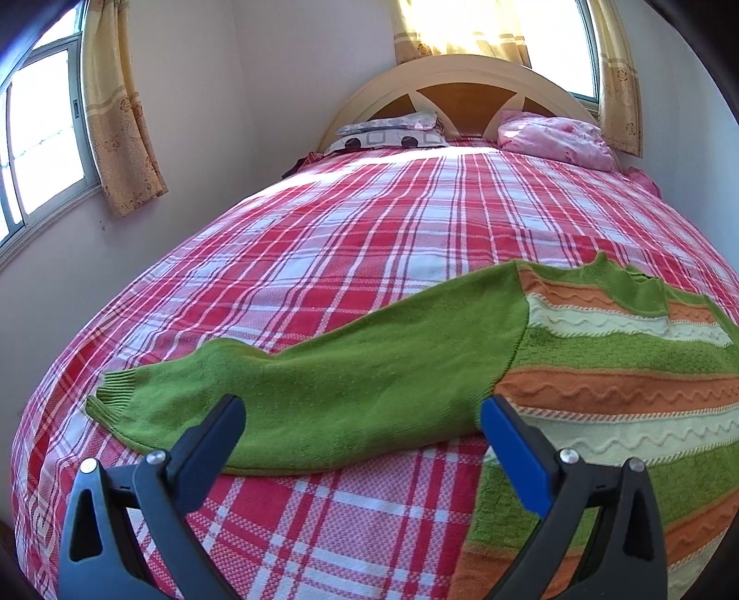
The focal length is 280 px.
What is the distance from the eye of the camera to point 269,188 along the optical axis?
0.859m

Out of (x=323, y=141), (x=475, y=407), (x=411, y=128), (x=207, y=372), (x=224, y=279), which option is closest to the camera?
(x=475, y=407)

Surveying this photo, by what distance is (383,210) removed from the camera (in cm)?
45.9

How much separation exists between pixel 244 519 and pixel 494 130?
1.758m

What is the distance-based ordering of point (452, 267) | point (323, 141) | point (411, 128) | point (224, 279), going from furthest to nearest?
1. point (323, 141)
2. point (411, 128)
3. point (224, 279)
4. point (452, 267)

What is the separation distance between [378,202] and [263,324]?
0.343 metres

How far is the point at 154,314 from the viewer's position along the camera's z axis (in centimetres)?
32.7

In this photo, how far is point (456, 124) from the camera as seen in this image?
1.264 metres

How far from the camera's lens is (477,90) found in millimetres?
1078

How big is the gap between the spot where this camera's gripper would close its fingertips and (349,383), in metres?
0.059

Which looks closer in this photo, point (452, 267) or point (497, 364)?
point (497, 364)

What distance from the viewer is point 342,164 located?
97.0 centimetres

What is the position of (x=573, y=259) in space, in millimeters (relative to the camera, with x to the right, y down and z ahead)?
(270, -71, 279)

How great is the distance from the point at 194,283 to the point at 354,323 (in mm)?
292

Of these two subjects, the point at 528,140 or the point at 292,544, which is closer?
the point at 292,544

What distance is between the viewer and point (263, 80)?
4.541ft

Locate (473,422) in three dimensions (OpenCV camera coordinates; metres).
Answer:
(0.067, 0.064, 0.150)

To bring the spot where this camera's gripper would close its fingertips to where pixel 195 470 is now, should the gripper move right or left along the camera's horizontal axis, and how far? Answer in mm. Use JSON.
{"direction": "left", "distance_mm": 50}

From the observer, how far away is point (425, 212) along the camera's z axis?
0.424m

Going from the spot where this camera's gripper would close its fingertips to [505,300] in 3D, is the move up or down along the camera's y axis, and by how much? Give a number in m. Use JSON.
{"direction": "up", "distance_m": 0.048}

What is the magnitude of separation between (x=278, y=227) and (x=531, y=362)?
45.7 cm

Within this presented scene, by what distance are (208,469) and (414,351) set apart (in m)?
0.161

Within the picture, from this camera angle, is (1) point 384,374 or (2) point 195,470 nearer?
(2) point 195,470

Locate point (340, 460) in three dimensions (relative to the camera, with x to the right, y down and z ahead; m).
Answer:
(-0.012, 0.084, 0.148)

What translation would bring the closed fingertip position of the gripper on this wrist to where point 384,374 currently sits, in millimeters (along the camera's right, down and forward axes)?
(16, 6, 60)

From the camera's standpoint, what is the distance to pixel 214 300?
0.330 meters

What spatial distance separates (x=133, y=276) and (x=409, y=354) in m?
1.430
